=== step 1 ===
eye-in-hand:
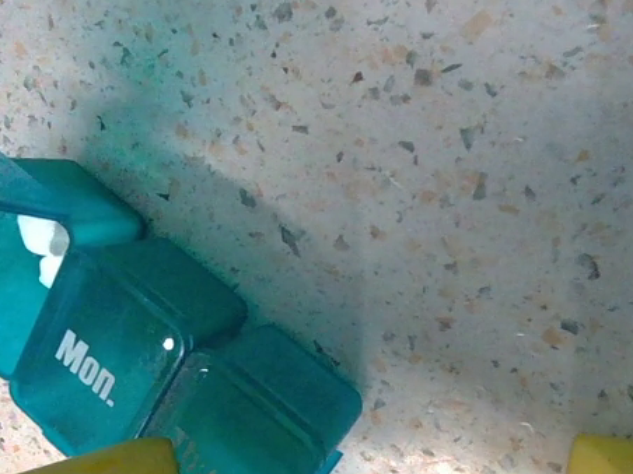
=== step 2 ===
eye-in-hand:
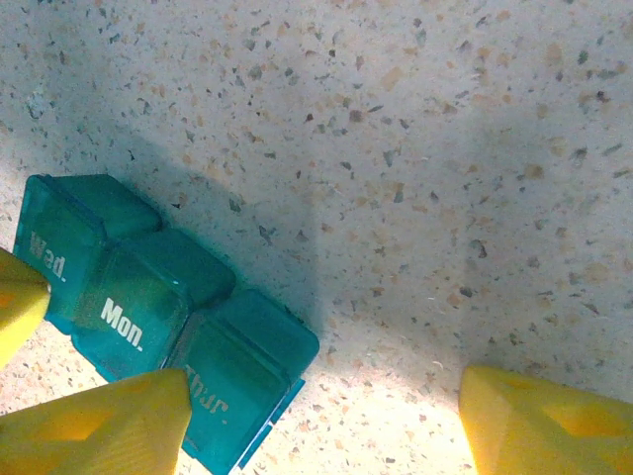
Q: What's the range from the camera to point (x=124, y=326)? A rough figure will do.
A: 10 cm
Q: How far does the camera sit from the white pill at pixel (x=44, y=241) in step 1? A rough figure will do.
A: 12 cm
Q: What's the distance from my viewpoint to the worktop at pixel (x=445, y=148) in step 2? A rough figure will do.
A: 9 cm
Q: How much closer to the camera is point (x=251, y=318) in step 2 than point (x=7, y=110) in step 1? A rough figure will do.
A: 4 cm
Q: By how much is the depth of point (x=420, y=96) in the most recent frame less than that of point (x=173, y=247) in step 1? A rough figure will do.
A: 3 cm
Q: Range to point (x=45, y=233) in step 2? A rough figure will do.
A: 10 cm
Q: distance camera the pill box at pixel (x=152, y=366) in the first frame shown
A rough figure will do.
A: 9 cm
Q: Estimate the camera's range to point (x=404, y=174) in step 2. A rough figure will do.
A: 9 cm
